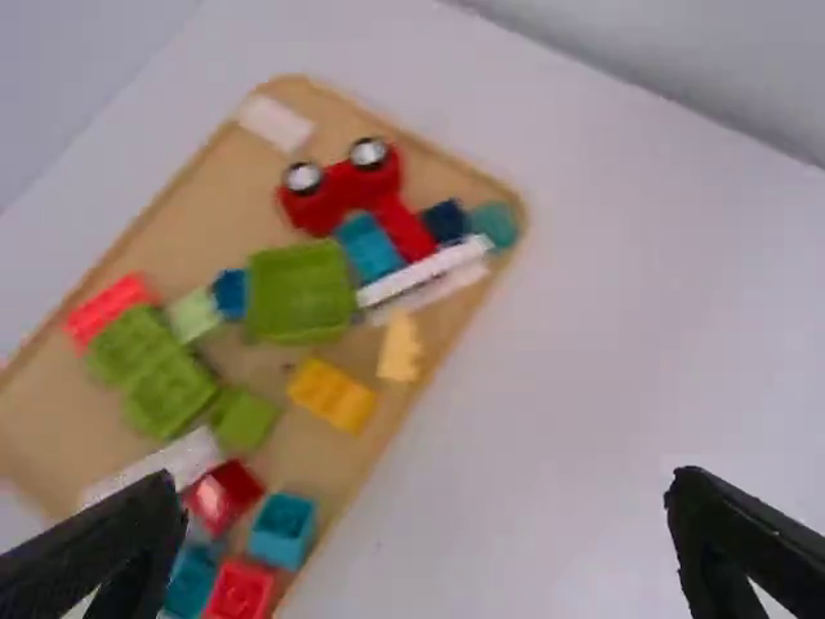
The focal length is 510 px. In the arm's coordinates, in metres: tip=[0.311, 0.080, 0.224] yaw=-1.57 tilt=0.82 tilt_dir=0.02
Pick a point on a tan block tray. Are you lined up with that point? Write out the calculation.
Tan block tray: pixel (206, 219)
Spot straight below the gripper: (437, 502)
Gap right in the picture: about -0.185 m
Gap up in the picture: about 0.218 m
Picture right, in the arm's axes = (cos(yaw), sin(yaw)) = (cos(-1.57), sin(-1.57)) = (0.001, -1.000)
Picture up, in the arm's axes = (-sin(yaw), cos(yaw)) = (1.000, 0.001)
Move = gap right * picture right + gap up * picture up = -0.185 * (0.001, -1.000) + 0.218 * (1.000, 0.001) = (0.218, 0.185) m
Goal = tip + move = (0.311, 0.080) + (0.218, 0.185) = (0.529, 0.265) m
Length of the move = sqrt(0.218^2 + 0.185^2) = 0.286 m
Lined up (within 0.02 m)? 0.286 >= 0.02, so no
